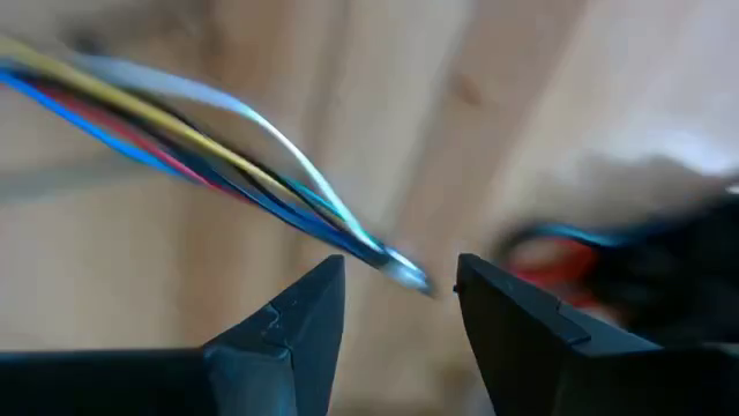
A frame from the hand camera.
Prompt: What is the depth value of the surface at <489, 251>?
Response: It's about 19.2cm away.

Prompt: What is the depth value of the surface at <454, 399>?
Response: It's about 26.4cm away.

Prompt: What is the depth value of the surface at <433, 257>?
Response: It's about 18.7cm away.

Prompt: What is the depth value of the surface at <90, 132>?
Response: It's about 12.7cm away.

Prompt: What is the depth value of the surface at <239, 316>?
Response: It's about 18.6cm away.

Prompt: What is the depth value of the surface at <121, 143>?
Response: It's about 13.1cm away.

